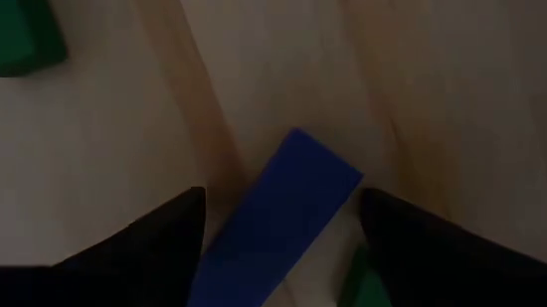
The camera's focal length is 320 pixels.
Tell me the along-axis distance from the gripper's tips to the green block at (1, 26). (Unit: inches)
0.2 inches

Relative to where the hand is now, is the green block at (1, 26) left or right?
left

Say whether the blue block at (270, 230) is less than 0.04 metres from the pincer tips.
yep

